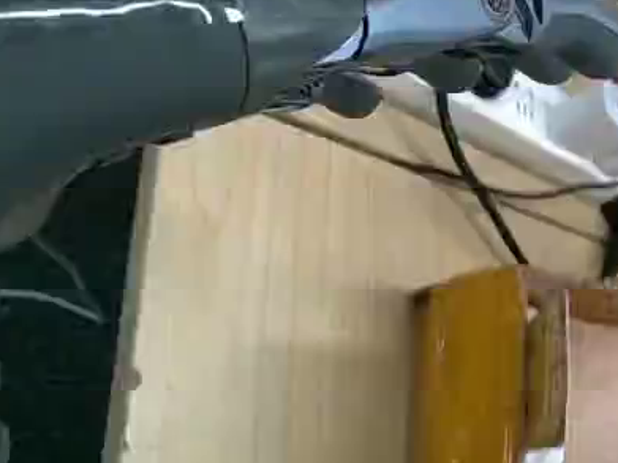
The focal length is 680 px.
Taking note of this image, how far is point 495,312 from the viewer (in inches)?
11.72

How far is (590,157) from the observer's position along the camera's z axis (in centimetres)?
42.5

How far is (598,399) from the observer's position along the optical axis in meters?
0.319

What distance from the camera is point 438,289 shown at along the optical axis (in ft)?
1.108

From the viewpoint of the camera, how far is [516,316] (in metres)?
0.286

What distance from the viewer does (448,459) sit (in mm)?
297

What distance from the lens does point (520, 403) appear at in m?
0.273

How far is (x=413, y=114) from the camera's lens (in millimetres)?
391

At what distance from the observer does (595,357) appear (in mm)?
328
